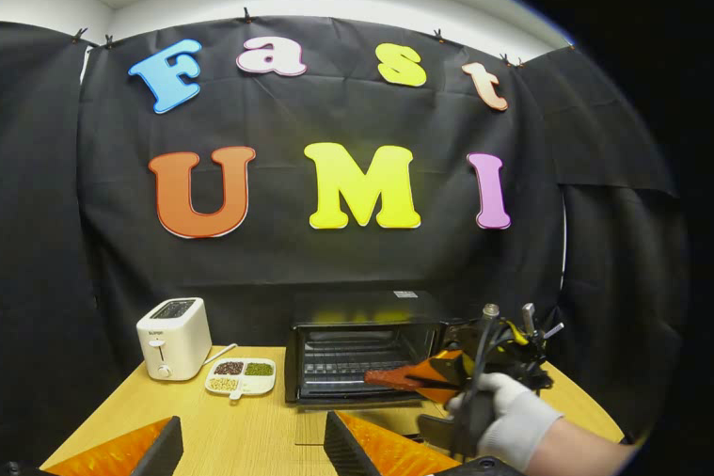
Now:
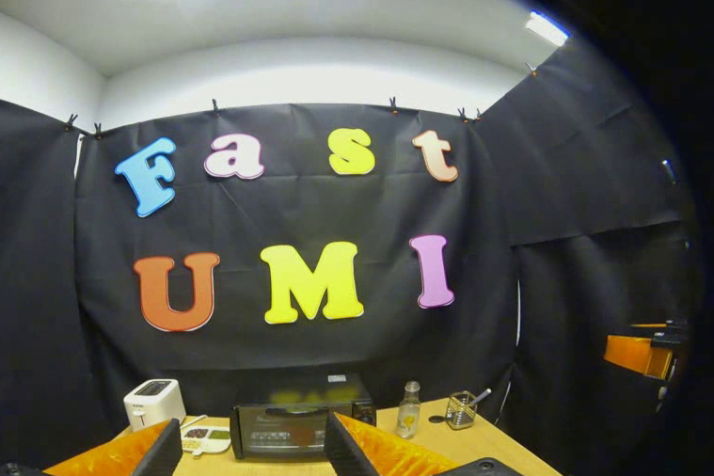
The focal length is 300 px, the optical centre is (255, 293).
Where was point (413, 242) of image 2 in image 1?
[470, 157]
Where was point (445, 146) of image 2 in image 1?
[493, 79]
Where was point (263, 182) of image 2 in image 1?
[306, 80]
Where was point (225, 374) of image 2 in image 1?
[259, 292]
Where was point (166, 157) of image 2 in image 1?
[191, 56]
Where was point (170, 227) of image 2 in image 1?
[195, 122]
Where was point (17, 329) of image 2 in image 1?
[3, 246]
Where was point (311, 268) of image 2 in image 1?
[363, 170]
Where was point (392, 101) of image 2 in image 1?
[437, 32]
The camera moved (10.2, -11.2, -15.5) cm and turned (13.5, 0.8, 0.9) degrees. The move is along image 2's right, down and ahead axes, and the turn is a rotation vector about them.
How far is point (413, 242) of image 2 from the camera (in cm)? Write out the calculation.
Match in image 1: (470, 157)
Lens distortion: too large to triangulate
Depth by eye ≈ 92.5 cm
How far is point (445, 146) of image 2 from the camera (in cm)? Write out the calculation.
Match in image 1: (493, 79)
Lens distortion: too large to triangulate
Depth by eye ≈ 89.0 cm
